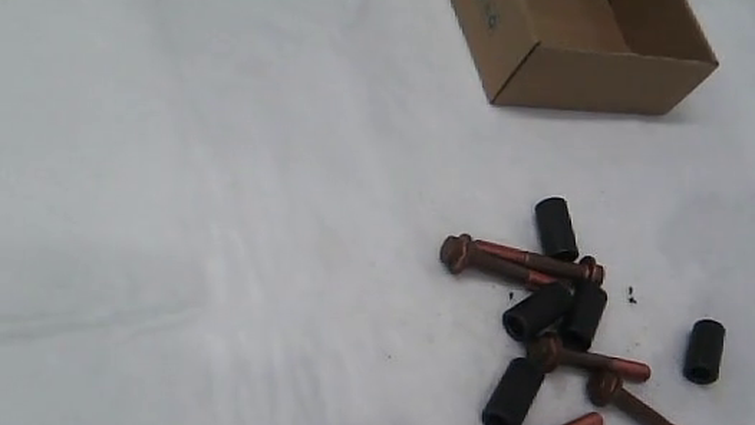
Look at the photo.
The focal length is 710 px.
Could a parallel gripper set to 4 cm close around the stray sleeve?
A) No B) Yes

B)

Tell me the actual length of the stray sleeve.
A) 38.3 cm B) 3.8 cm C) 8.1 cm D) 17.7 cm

B)

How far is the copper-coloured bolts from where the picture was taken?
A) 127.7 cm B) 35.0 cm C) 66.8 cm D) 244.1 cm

B)

